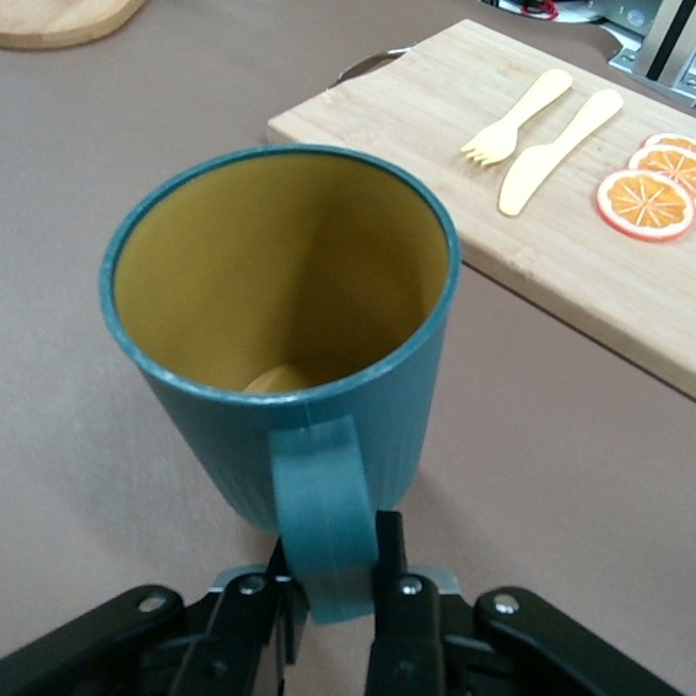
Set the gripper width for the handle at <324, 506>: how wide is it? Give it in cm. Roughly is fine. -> 2 centimetres
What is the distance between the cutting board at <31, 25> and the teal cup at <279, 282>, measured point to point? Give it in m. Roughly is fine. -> 0.39 metres
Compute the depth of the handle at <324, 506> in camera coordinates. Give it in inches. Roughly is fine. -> 4 inches
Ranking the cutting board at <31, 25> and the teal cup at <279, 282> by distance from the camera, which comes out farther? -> the cutting board
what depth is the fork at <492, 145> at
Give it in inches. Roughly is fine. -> 14 inches
